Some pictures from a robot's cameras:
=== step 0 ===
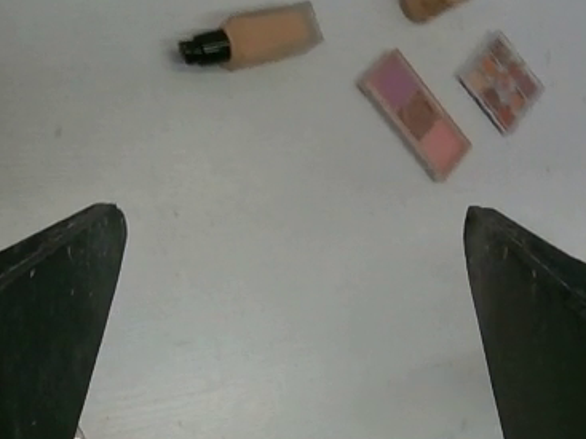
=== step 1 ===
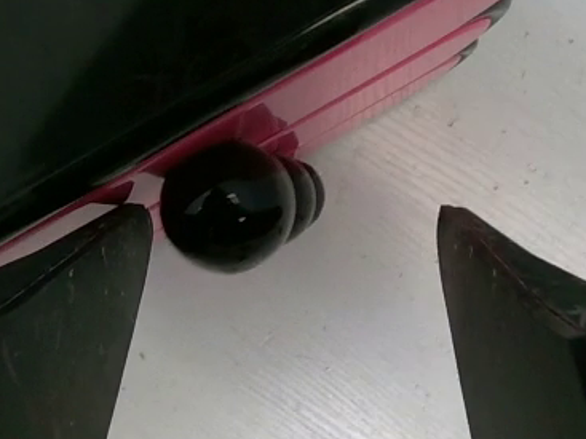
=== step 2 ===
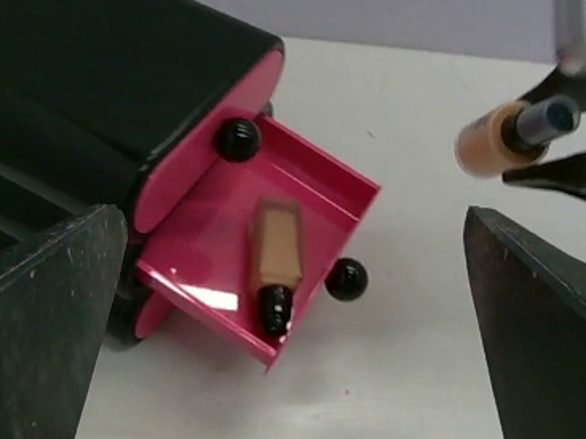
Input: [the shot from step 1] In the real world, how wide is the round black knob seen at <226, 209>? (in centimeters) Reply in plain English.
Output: roughly 3.2 centimeters
